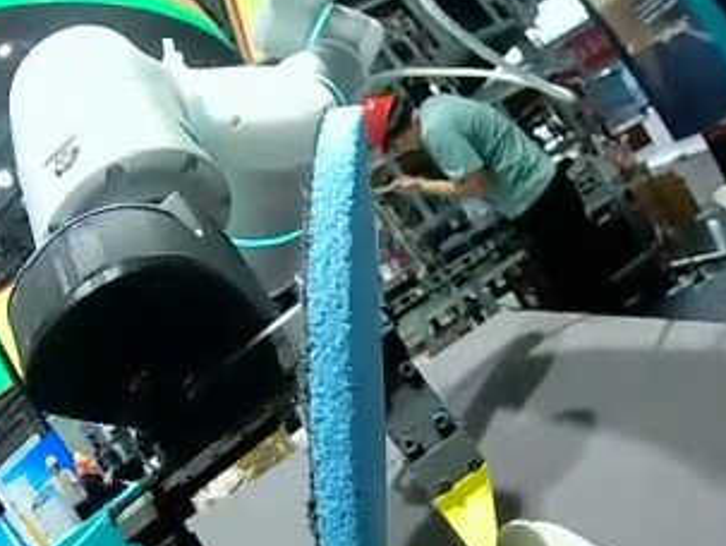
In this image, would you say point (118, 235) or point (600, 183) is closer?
point (118, 235)

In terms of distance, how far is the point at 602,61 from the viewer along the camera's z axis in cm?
385.2

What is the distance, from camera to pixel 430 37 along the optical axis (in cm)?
232.9

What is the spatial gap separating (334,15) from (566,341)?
481mm

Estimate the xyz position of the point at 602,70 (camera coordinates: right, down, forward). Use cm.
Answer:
(201.0, -187.7, 385.8)

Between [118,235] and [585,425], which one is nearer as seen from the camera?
[118,235]

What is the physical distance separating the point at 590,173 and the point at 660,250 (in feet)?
1.912

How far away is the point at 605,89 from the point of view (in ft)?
12.498

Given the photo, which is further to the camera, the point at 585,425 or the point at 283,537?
the point at 283,537

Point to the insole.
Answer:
[343,410]

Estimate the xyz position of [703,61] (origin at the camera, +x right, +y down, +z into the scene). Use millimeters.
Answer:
(2459, -1768, 2971)

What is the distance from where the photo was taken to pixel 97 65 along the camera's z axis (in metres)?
0.240

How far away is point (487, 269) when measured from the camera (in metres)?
2.362

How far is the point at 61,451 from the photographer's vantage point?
533.4cm

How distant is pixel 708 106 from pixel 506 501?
4073mm

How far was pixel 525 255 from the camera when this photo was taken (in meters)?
2.362

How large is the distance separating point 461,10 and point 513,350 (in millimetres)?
2326

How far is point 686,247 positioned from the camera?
103.26 inches
